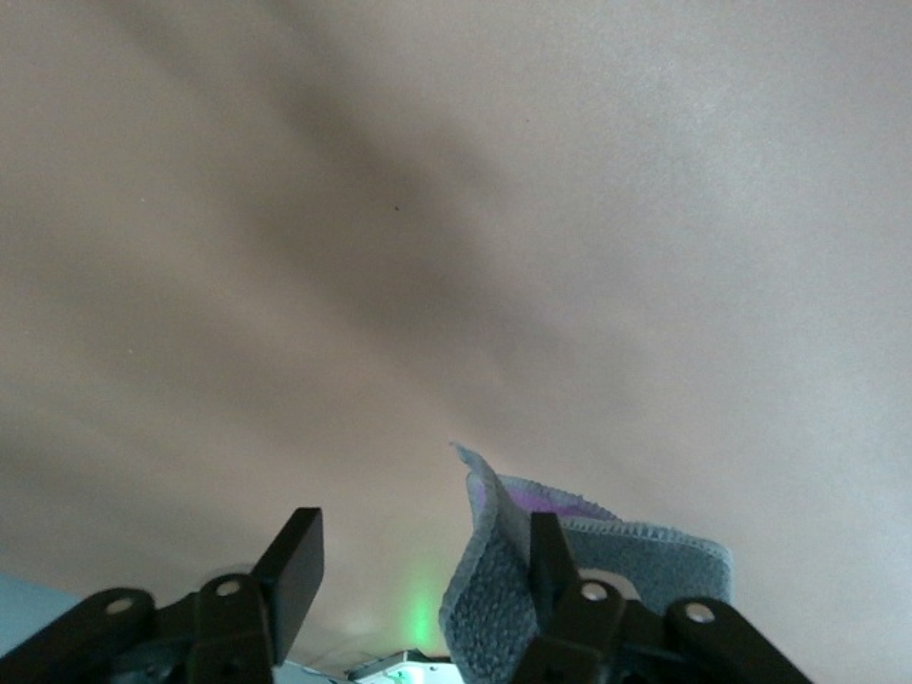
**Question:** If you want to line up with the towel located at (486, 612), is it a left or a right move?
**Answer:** right

